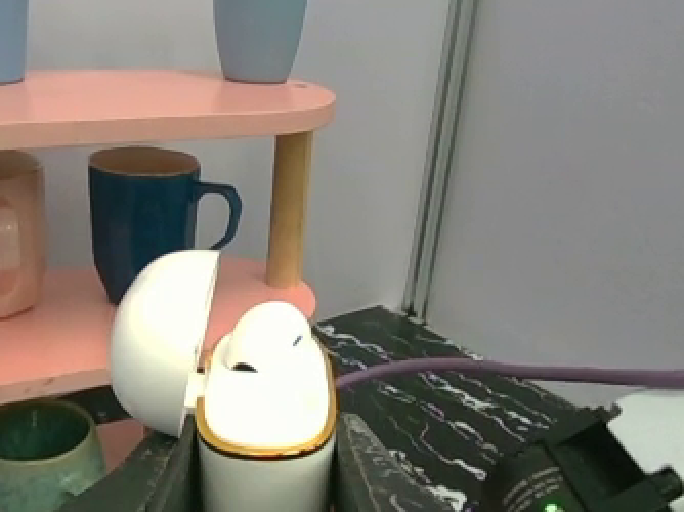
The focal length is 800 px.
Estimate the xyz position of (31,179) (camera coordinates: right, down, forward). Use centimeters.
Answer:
(-21.6, -5.3, 54.6)

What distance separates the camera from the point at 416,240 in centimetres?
115.7

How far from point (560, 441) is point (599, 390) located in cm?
69.5

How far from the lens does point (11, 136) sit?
44.3cm

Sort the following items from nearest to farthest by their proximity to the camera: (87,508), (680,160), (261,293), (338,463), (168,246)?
(87,508), (338,463), (168,246), (261,293), (680,160)

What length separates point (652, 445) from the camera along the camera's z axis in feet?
1.006

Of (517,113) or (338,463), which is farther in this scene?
(517,113)

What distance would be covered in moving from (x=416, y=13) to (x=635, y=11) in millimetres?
251

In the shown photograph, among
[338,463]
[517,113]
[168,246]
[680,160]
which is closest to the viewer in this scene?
[338,463]

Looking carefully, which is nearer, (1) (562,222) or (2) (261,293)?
(2) (261,293)

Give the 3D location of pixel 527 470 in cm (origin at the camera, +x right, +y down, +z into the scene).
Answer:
(7.5, 8.7, 32.4)

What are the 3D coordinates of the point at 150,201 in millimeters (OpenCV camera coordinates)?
(-138, -38, 569)

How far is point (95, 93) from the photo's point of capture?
543 mm

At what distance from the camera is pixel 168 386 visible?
119mm

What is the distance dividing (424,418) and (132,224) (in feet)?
1.435

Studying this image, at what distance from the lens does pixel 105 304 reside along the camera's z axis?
61.4cm

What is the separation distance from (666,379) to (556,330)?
70.9 cm

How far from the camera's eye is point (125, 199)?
56.6 cm

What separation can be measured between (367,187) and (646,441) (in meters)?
0.772

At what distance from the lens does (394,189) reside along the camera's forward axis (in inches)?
43.20

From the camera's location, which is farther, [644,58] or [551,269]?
[551,269]

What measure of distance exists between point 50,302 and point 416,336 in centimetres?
57.1

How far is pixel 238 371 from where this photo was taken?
12.5cm
